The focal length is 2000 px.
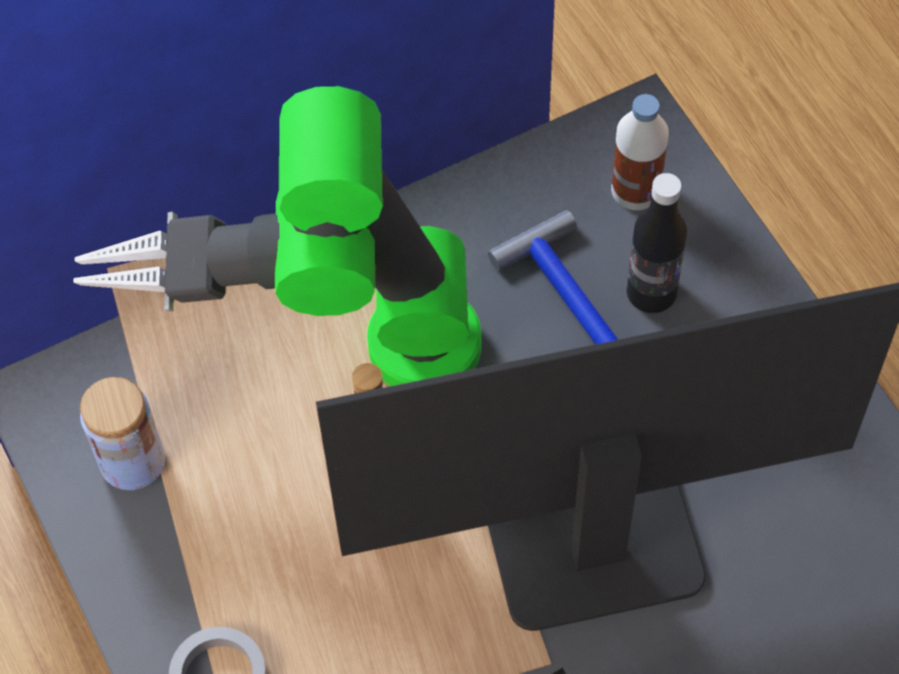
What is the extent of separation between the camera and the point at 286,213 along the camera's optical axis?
1.98 m

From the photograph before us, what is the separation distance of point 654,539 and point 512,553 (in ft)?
0.52

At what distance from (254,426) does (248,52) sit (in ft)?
1.73

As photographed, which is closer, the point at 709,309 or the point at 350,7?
the point at 709,309

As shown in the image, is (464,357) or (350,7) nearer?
(464,357)

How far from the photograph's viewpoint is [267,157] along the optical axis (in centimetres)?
275.6

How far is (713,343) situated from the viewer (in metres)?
1.84

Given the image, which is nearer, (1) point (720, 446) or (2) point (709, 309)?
(1) point (720, 446)

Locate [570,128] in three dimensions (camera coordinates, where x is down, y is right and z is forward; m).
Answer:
(-0.259, 0.151, 2.490)

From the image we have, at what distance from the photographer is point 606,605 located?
2174 millimetres

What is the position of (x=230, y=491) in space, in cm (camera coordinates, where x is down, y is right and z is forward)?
(17.5, -24.7, 225.8)

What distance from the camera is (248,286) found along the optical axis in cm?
238.6

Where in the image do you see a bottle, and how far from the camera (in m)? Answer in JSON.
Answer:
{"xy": [657, 249], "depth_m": 2.237}

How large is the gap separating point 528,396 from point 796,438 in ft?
1.20

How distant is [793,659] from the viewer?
215.2 cm

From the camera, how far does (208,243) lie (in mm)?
2074

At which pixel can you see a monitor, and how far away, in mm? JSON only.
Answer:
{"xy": [602, 447], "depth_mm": 1966}

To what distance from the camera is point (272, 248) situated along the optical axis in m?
2.04

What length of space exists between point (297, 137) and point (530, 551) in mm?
552
